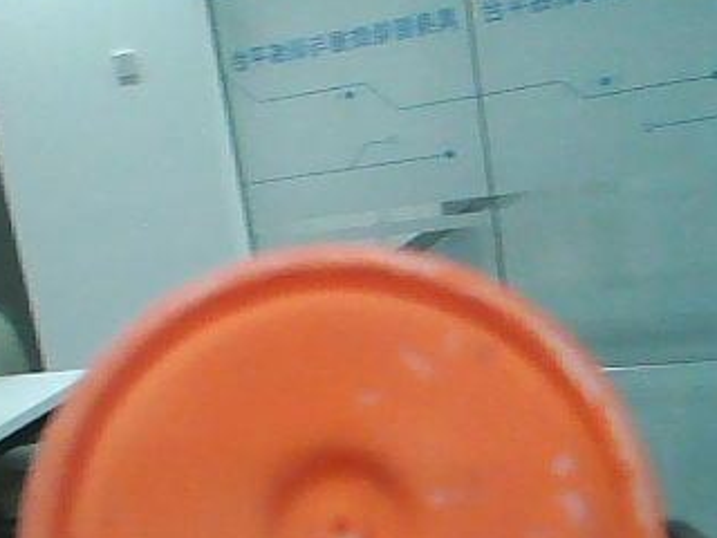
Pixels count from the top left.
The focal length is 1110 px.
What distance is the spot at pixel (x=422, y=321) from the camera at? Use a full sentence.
The z-distance from the camera to the spot at pixel (x=422, y=321) is 8.8 centimeters.

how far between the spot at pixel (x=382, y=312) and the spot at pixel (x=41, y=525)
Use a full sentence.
The Euclidean distance from the spot at pixel (x=382, y=312) to the spot at pixel (x=41, y=525) measures 3.1 centimeters.

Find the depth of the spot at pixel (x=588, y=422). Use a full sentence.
The camera is separated from the spot at pixel (x=588, y=422) by 8.5 centimeters.

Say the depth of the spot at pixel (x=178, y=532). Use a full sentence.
From where the picture was taken, the spot at pixel (x=178, y=532) is about 8.2 centimeters away.

